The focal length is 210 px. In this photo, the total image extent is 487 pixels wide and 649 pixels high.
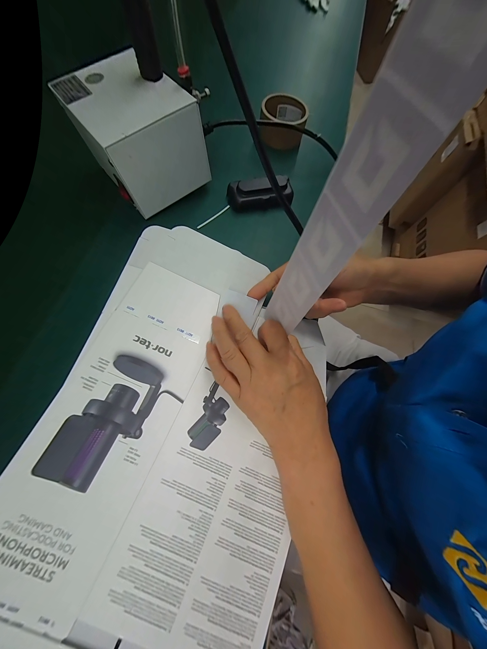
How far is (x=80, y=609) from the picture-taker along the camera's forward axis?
166 mm

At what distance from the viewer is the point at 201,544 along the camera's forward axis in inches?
7.36

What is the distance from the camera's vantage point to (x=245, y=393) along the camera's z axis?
0.191 m

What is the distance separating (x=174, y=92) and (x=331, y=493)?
0.460 m

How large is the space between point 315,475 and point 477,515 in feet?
0.315

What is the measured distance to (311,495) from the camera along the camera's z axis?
0.177m

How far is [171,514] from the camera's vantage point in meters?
0.191

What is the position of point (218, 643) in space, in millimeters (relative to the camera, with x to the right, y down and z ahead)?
(-21, 259, 171)

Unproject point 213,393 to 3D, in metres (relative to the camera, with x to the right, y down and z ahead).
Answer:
(-0.032, 0.075, 0.226)

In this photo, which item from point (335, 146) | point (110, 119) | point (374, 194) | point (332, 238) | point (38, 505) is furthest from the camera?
point (335, 146)

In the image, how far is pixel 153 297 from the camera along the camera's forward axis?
240 millimetres

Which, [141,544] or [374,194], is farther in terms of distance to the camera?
[141,544]

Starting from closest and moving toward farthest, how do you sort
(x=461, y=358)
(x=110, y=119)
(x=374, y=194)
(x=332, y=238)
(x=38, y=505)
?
(x=374, y=194) → (x=332, y=238) → (x=461, y=358) → (x=38, y=505) → (x=110, y=119)

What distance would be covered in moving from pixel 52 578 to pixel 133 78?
51.9cm

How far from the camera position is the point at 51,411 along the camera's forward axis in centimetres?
19.7

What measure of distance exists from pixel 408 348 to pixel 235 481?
52.80 inches

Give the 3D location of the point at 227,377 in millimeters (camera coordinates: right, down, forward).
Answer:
(-15, 49, 195)

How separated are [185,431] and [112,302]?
0.559ft

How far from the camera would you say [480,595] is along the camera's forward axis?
0.118m

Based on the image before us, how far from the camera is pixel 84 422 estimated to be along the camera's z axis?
0.651 feet

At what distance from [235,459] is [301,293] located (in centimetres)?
17.7

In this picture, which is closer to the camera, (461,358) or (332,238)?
(332,238)

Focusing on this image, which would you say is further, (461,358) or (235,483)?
(235,483)
